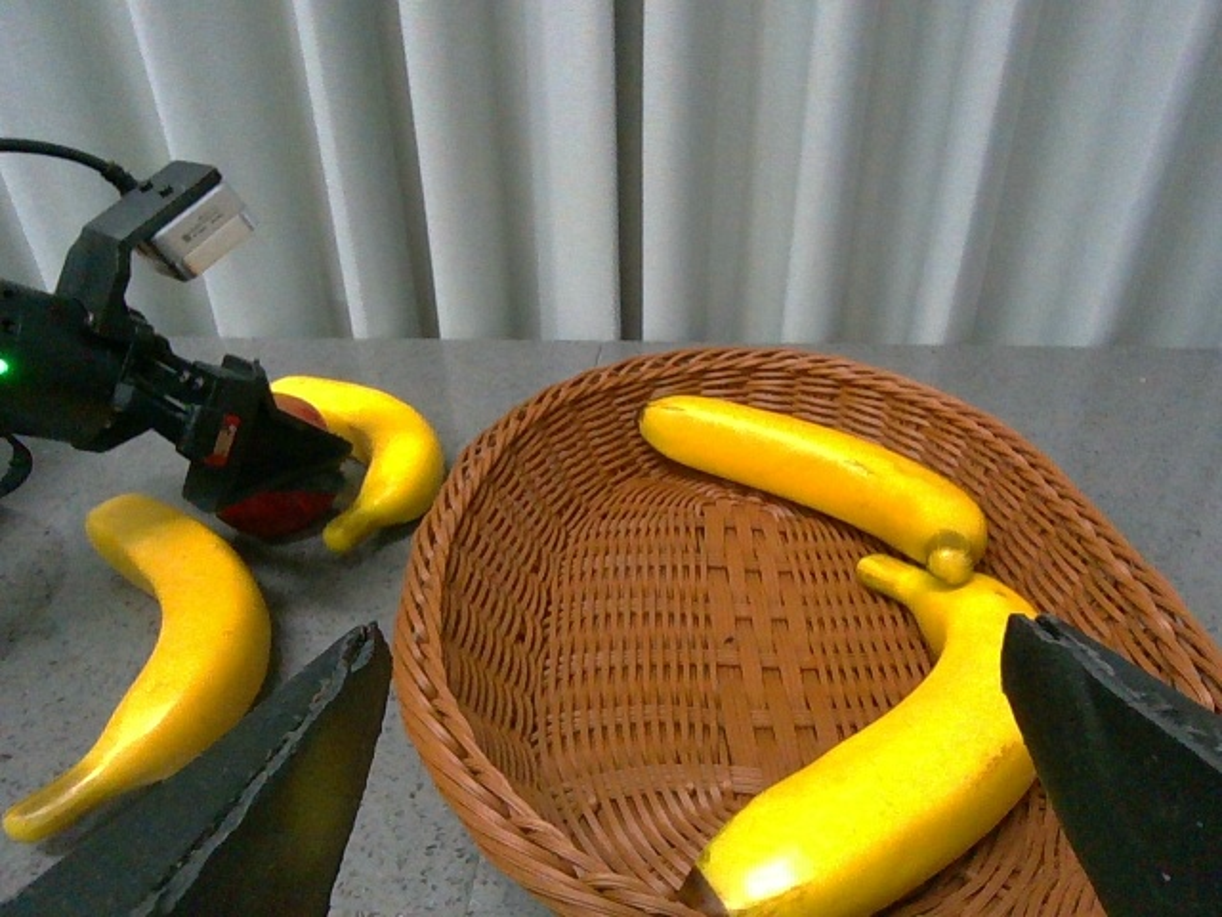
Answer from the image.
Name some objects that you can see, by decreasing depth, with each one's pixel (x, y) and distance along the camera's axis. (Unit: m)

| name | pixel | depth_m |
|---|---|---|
| yellow banana | [401, 455] | 0.392 |
| yellow banana | [913, 509] | 0.322 |
| brown wicker basket | [606, 646] | 0.303 |
| yellow banana | [209, 661] | 0.268 |
| yellow banana | [860, 828] | 0.195 |

